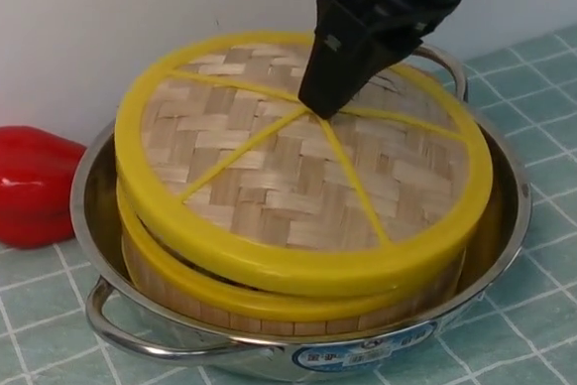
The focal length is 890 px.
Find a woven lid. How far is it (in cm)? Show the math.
Position in the image: (318, 208)
Opposite edges: (119, 110), (476, 221)
Size in pixels = √((476 − 119)² + (221 − 110)²) = 374 px
True size ≈ 21.5 cm
Depth = focal length × true size / size in pixels = 890 × 21.5 / 374 = 51.2 cm
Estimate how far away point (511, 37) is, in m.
0.79
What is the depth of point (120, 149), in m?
0.51
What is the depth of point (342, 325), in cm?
47.7
